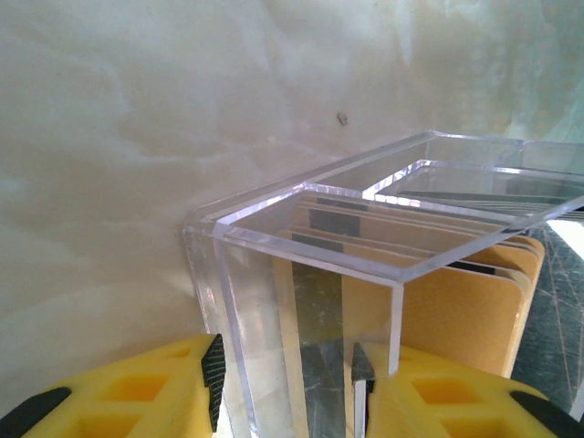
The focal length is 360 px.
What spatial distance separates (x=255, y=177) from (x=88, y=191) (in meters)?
0.04

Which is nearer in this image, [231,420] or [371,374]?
[371,374]

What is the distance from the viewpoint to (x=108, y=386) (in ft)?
0.21

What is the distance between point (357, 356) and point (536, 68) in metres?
0.17

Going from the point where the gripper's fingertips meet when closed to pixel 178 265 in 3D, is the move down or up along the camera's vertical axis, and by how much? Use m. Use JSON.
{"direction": "up", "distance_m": 0.024}

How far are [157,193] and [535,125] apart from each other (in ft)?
0.64

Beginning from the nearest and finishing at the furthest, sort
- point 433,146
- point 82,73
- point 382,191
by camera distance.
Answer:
point 82,73 → point 382,191 → point 433,146

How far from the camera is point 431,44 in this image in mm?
114

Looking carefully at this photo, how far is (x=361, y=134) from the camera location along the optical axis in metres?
0.11

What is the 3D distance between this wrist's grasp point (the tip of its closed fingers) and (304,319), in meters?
0.02

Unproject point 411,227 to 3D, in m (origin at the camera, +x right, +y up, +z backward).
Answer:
(0.026, -0.001, -0.074)

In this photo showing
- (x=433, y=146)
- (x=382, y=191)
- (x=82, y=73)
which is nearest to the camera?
(x=82, y=73)

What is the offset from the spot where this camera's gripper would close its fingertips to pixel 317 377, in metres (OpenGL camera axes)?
(0.006, -0.002, 0.010)

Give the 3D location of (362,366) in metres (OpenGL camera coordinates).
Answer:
(0.016, -0.029, -0.072)

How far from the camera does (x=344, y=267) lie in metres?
0.06

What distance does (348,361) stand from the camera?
0.244 ft

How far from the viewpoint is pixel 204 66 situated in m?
0.07

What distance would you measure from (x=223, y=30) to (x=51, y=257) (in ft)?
0.18

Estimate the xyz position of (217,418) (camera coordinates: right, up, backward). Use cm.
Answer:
(-1.7, -4.9, -8.9)

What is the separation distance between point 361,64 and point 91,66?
68 millimetres

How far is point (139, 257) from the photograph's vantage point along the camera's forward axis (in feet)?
0.26

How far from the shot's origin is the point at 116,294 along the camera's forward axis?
0.08 meters

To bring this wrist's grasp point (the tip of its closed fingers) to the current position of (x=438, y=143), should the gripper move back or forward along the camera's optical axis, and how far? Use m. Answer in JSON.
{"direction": "forward", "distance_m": 0.032}

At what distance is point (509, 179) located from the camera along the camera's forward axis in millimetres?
97

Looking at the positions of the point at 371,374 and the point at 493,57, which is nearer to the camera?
the point at 371,374

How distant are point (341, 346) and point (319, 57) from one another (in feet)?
0.23

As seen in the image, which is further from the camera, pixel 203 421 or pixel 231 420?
pixel 231 420
